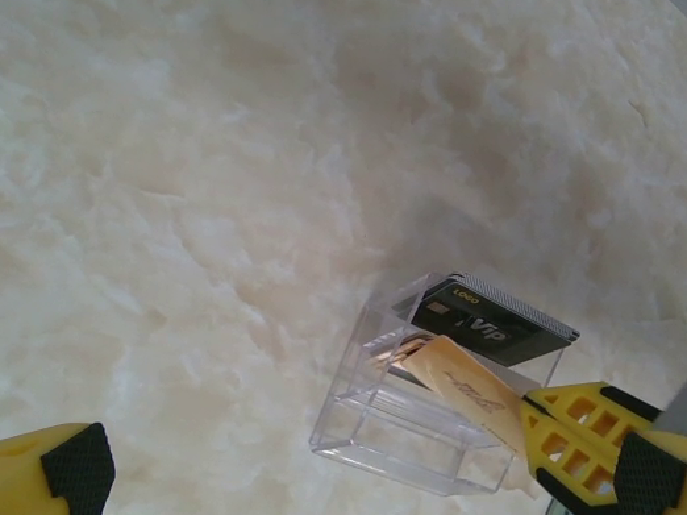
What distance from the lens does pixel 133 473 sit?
10.79 inches

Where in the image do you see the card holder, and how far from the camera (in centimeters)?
[402, 427], 33.0 centimeters

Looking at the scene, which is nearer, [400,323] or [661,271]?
[400,323]

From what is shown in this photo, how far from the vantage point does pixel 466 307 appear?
0.908ft

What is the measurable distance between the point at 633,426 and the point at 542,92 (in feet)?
0.910

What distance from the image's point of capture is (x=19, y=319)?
261mm

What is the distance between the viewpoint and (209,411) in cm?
29.0

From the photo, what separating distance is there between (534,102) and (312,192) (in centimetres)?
19.3

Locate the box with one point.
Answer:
[434,405]

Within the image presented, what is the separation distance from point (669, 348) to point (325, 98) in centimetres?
34.9

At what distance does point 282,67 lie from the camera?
31.7cm

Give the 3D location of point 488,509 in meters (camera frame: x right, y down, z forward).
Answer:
(0.101, 0.174, 0.351)

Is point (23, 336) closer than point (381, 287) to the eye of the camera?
Yes

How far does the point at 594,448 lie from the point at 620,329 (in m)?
0.245

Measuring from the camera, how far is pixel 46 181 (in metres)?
0.269

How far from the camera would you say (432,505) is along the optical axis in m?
0.336

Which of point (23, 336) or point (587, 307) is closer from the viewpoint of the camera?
point (23, 336)

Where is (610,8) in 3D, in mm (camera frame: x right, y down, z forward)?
(221, -206, 421)

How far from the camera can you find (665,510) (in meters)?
0.078
